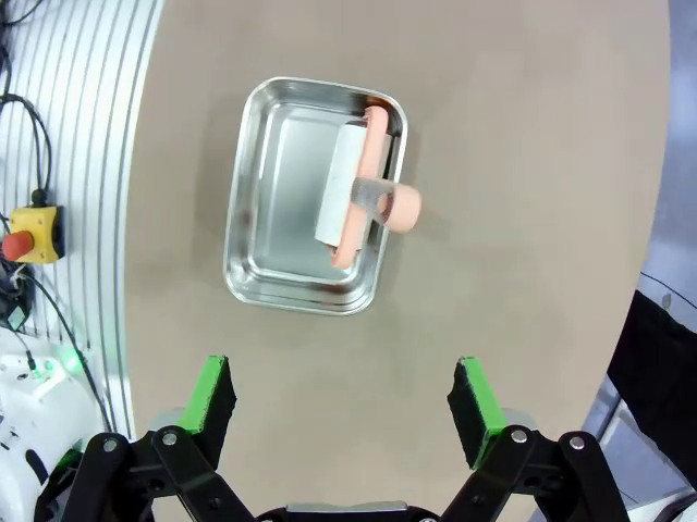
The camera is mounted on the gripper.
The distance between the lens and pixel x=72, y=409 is 19.5in.
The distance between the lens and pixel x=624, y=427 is 58.6in.
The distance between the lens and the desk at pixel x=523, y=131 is 13.9in.
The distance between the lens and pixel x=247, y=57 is 12.5in.
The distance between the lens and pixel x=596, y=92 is 13.5in.
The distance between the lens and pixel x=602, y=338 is 16.7in.
